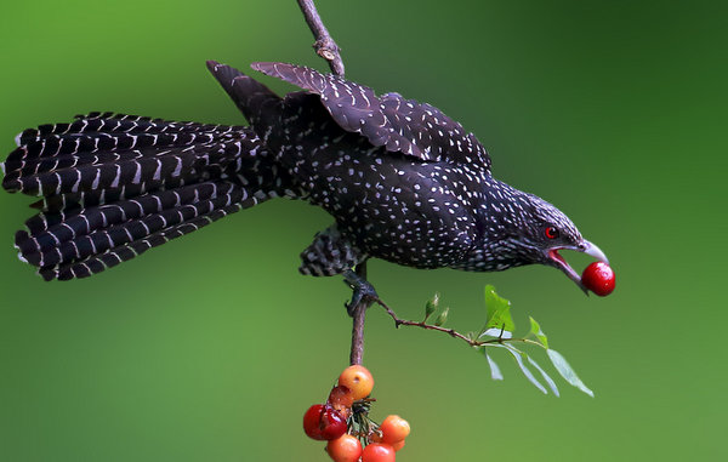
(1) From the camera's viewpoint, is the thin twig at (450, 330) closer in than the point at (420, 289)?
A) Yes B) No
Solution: A
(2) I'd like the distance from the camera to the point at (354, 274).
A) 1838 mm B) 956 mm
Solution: B
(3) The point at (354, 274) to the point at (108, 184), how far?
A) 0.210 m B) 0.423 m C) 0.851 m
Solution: A
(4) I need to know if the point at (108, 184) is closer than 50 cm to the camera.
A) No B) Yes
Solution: A
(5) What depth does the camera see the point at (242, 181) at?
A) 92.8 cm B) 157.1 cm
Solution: A
